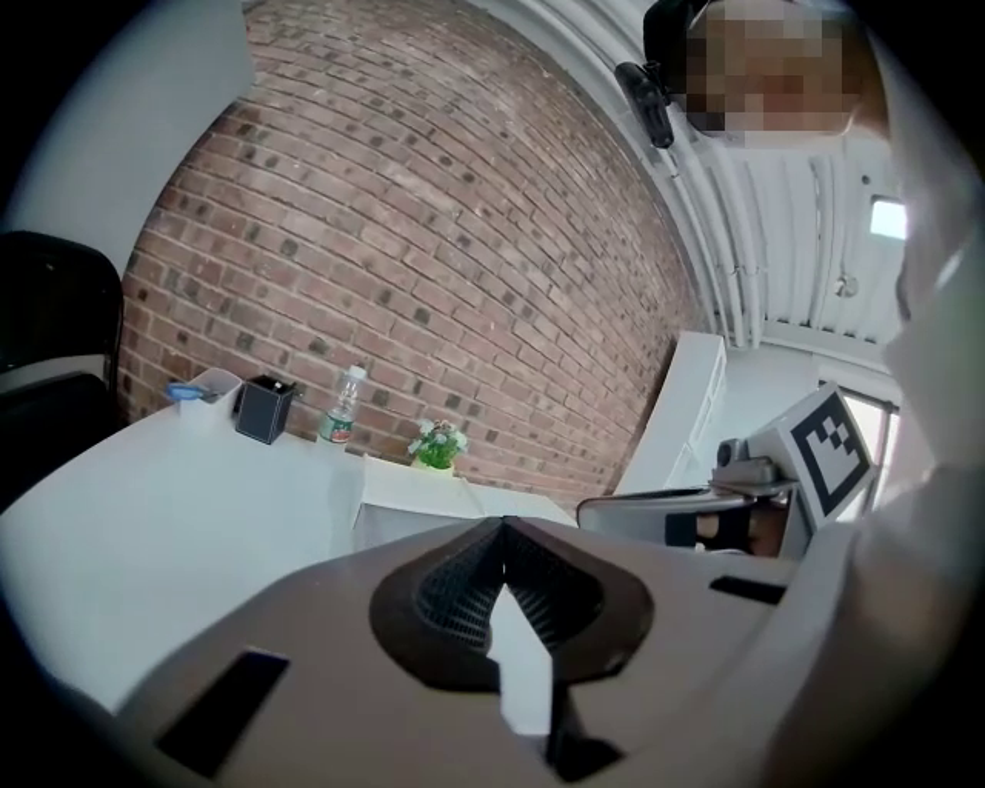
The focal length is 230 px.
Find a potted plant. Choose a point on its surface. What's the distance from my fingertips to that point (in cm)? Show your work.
Where the fingertips would meet: at (512, 504), depth ≈ 11.0 cm
Potted plant: at (439, 442), depth ≈ 55.5 cm
Forward = object depth − fingertip depth = 55.5 − 11.0 = 44.5 cm
Right of the fingertips ≈ -14.9 cm
Down from the fingertips ≈ 5.6 cm
Distance = √(forward² + right² + down²) = √(44.5² + (-14.9)² + 5.6²) = 47.3 cm
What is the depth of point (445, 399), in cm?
66.0
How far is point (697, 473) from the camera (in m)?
1.575
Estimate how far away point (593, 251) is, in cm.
79.1
